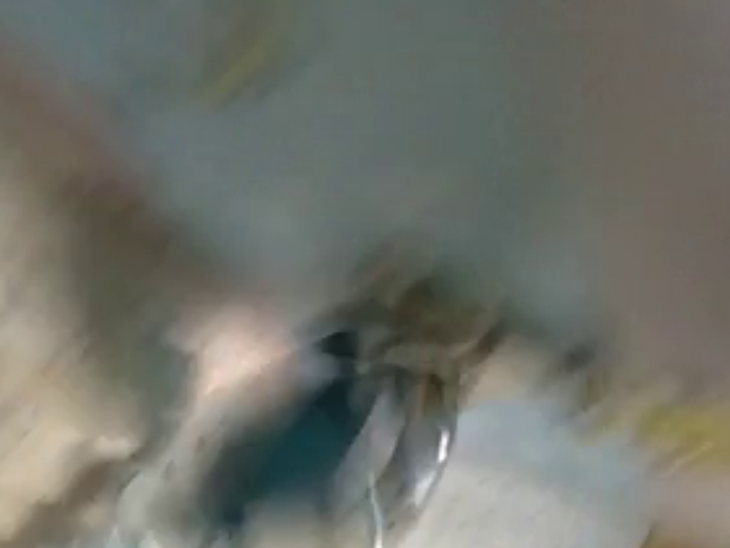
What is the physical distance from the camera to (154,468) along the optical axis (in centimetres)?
13.3

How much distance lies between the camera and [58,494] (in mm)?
117

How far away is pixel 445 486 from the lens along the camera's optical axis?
23.9cm

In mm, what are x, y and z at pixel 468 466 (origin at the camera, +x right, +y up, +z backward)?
(26, -49, -252)

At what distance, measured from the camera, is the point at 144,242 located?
0.391 ft

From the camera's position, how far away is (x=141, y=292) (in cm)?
12.1

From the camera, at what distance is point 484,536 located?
286 millimetres

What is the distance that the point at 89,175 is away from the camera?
0.109 m

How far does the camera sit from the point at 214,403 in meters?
0.142

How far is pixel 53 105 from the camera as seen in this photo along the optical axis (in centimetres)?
10.2

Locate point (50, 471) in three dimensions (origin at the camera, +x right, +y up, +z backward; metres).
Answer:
(-0.036, -0.023, -0.115)
